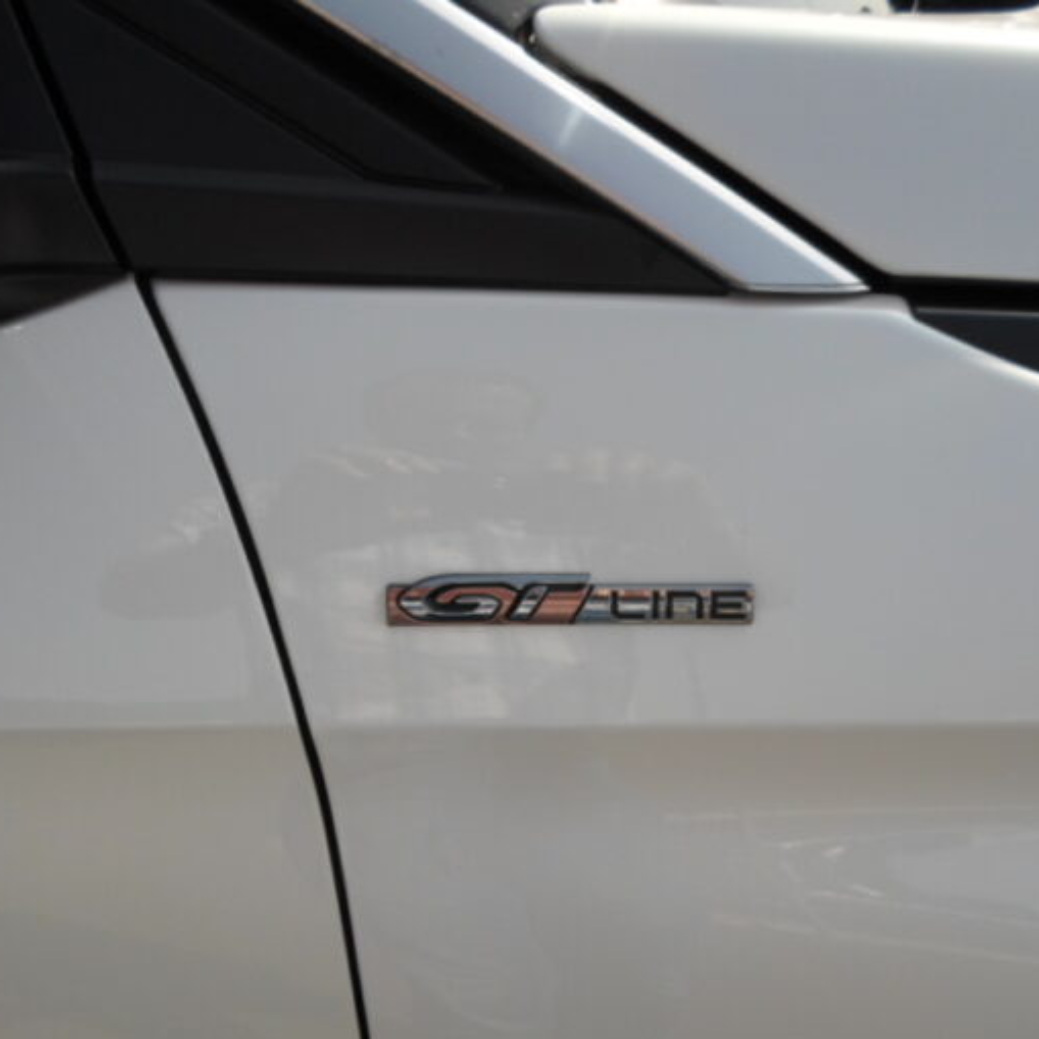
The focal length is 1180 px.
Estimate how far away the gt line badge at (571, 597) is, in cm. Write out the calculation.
Endpoints: (385, 599), (755, 599)
Actual size ≈ 14.8 cm
Apparent size = 755 − 385 = 370 px
Depth = focal length × actual size ÷ apparent size = 1180 × 14.8 ÷ 370 = 47.2 cm
